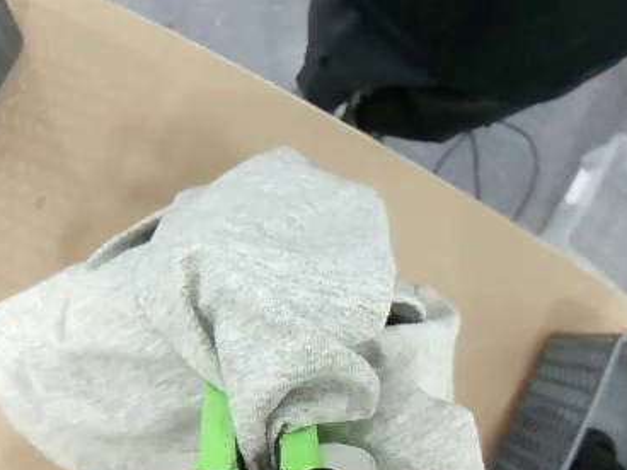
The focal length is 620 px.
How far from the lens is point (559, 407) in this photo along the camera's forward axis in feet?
1.619

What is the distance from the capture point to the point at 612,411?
587mm

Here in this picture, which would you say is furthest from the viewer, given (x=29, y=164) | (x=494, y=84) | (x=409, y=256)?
(x=494, y=84)

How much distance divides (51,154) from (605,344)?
0.501 meters

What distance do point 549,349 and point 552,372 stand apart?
32 millimetres

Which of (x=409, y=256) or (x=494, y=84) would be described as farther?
(x=494, y=84)

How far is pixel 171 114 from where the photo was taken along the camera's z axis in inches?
20.83

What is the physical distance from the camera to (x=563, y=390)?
19.77 inches

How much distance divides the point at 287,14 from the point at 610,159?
0.891m

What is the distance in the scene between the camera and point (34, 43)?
0.510 meters

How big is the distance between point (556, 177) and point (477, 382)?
1155 millimetres

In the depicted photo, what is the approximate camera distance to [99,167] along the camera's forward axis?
0.515 m

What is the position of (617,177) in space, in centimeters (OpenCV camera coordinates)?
(84.3, -16.3, 157.8)

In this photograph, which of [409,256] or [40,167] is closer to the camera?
[40,167]

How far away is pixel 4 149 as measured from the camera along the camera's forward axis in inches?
19.66

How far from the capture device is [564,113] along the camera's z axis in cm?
158.5

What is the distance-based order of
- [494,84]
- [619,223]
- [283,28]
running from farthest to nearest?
[619,223], [283,28], [494,84]

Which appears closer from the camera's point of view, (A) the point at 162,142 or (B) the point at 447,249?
(A) the point at 162,142

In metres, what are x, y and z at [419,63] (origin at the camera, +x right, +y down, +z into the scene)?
(0.121, -0.194, 0.680)

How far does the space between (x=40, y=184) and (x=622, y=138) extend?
140.3cm

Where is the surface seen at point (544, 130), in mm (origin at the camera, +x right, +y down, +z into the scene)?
(617, -282, 1568)

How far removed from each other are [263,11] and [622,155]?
3.238 feet

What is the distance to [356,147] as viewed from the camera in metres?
0.556
